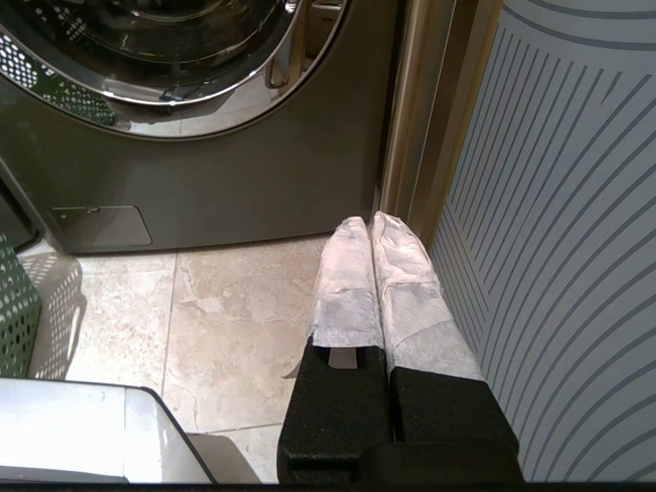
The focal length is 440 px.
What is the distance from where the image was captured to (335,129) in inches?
29.99

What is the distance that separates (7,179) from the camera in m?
0.77

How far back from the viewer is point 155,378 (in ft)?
2.51

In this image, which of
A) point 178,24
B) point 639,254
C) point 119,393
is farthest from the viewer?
point 178,24

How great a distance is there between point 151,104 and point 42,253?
49.2 centimetres

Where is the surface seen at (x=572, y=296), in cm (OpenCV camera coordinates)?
(13.2, 2.7, 23.5)

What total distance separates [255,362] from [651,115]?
0.72 meters

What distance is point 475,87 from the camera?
0.34 meters

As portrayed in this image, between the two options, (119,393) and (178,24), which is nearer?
(119,393)

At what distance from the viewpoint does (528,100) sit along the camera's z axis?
0.865ft

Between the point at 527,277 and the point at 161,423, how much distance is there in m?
0.38

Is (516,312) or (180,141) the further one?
(180,141)

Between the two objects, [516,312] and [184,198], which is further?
[184,198]

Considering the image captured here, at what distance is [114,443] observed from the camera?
433mm

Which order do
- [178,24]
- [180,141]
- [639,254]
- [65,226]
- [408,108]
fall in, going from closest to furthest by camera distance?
[639,254] → [408,108] → [178,24] → [180,141] → [65,226]

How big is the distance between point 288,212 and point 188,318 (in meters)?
0.28

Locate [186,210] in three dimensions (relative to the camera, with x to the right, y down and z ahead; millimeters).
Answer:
(-272, -69, 848)

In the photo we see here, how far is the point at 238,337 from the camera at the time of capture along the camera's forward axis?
0.82m

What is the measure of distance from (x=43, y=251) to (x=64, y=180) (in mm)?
251

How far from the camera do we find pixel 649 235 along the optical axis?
0.18 meters

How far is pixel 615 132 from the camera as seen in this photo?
0.19m

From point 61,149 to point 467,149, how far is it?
66.7 cm

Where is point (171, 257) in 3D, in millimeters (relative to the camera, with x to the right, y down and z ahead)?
(-333, 25, 935)
